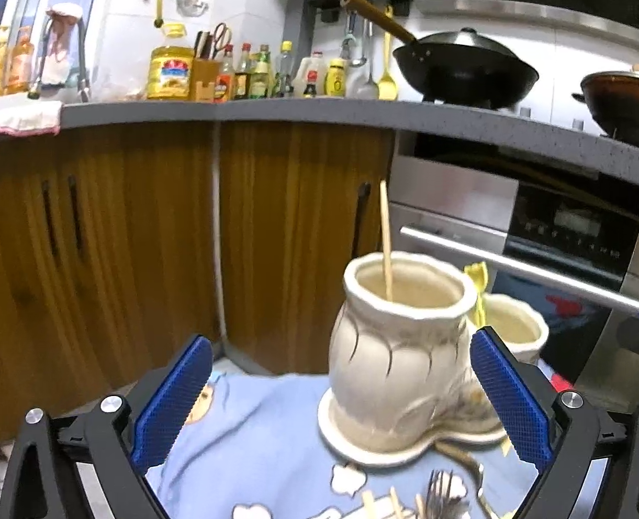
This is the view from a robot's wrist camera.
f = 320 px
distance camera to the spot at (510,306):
24.2 centimetres
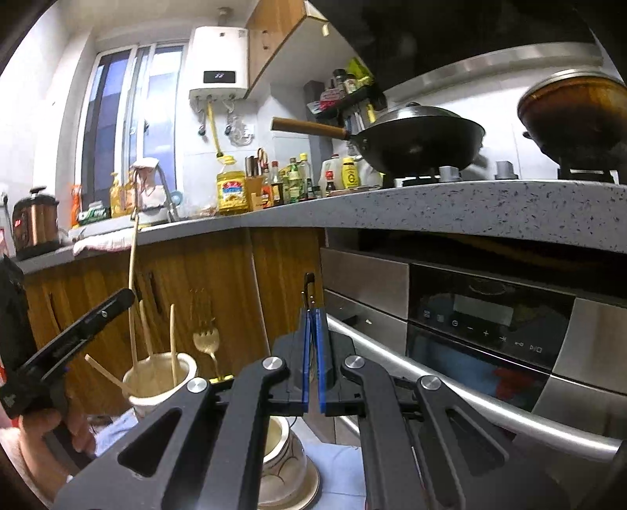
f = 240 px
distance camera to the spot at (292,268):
55.8 centimetres
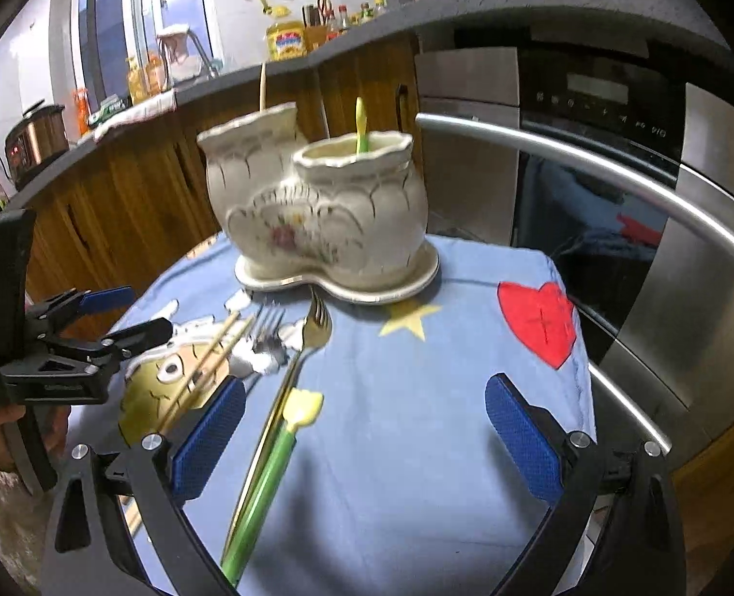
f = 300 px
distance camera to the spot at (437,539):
10.2 centimetres
